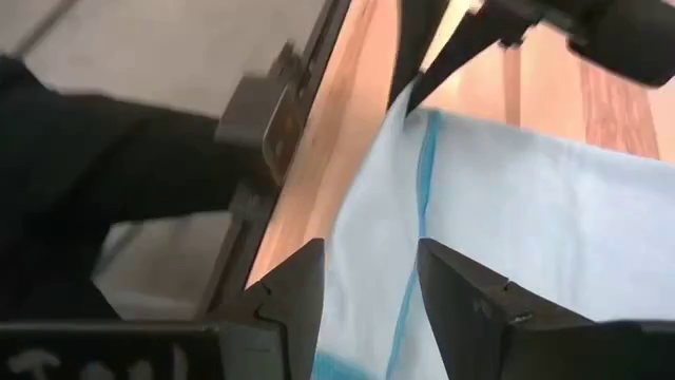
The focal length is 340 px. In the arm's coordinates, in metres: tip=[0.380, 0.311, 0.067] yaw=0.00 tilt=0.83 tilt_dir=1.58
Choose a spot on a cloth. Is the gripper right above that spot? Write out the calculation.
Cloth: at (550, 206)
Where the gripper would land: (360, 294)
Offset right in the image: about 0.116 m
Offset up in the image: about 0.053 m
Image right, in the arm's axes = (cos(yaw), sin(yaw)) = (cos(0.00), sin(0.00)) = (1.000, 0.000)
Image up, in the arm's axes = (-sin(yaw), cos(yaw)) = (0.000, 1.000)
Move = offset right * image right + offset up * image up = 0.116 * (1.000, 0.000) + 0.053 * (0.000, 1.000) = (0.116, 0.053) m
Goal = tip + move = (0.380, 0.311) + (0.116, 0.053) = (0.496, 0.364) m
Length of the move = sqrt(0.116^2 + 0.053^2) = 0.128 m
Lined up (within 0.02 m)? 0.128 >= 0.02, so no
